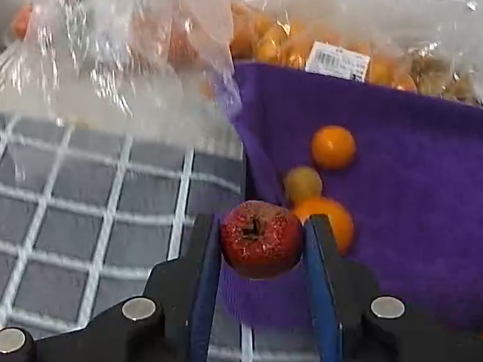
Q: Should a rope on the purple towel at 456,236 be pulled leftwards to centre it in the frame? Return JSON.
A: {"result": "yes"}
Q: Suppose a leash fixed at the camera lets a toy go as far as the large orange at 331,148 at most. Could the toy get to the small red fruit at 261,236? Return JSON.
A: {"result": "yes"}
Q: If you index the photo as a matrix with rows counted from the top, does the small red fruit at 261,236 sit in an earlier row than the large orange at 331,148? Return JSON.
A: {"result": "no"}
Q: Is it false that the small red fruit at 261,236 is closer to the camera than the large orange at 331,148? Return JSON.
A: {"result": "no"}
